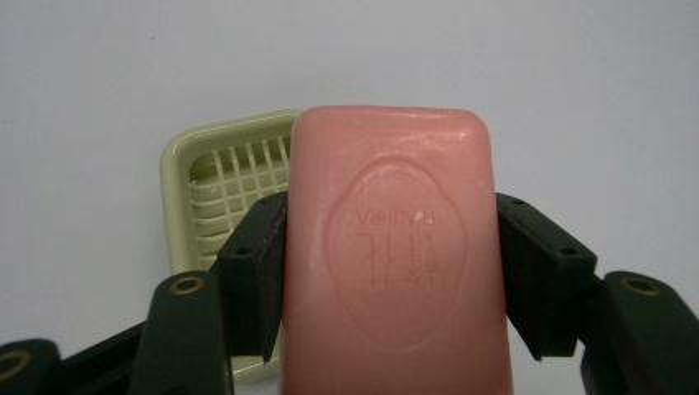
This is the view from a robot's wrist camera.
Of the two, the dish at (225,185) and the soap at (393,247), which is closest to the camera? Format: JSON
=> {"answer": "soap"}
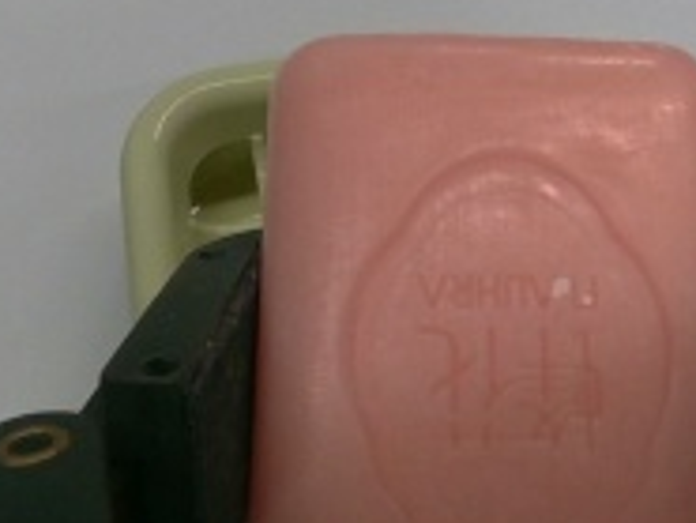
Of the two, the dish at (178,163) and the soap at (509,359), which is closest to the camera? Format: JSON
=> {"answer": "soap"}
